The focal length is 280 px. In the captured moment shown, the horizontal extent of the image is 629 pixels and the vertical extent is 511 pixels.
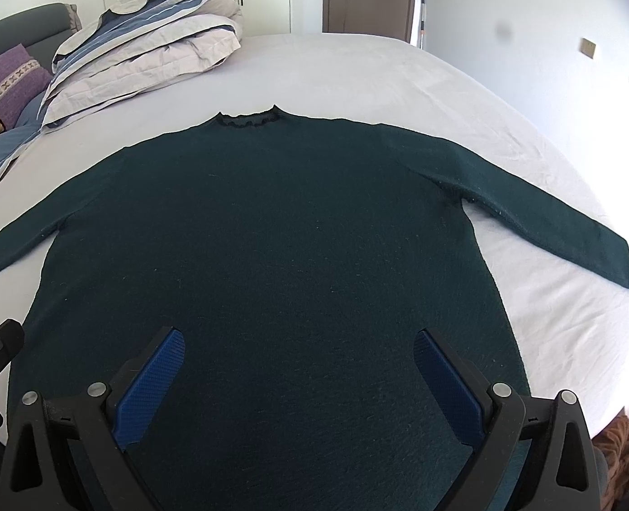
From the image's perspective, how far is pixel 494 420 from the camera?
0.185 feet

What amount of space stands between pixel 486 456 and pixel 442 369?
4.8 centimetres

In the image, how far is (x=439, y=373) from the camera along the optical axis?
0.303 ft

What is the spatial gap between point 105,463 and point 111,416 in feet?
0.07

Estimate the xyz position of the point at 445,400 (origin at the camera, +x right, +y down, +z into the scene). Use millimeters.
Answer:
(48, 52, 84)

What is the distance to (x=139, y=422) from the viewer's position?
6.3cm

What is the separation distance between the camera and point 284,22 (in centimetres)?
203.2

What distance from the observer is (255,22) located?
197.2 centimetres

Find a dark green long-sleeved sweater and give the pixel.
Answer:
(270,254)

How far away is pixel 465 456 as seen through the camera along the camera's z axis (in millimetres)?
133

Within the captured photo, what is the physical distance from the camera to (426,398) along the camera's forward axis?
6.26 inches

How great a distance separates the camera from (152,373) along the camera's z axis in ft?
0.27

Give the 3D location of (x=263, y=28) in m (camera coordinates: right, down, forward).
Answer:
(-0.468, -2.192, 2.044)

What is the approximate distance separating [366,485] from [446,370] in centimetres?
10.5

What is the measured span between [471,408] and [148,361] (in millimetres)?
107
